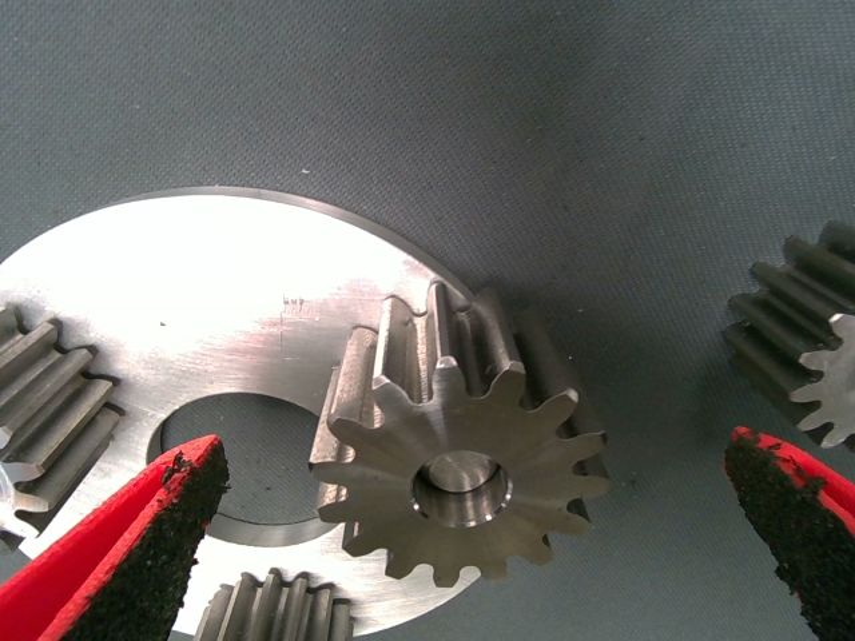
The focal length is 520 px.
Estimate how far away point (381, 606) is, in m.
0.150
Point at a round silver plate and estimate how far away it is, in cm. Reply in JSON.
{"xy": [218, 290], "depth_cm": 10.4}
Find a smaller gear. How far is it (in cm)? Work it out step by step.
Location: (250, 610)
Edges: (210, 604), (349, 604)
Apparent size = 349 − 210 = 139 px
Real size ≈ 3.8 cm
Depth = focal length × real size ÷ apparent size = 520 × 3.8 ÷ 139 = 14.2 cm
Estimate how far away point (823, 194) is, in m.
0.110
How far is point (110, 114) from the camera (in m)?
0.095
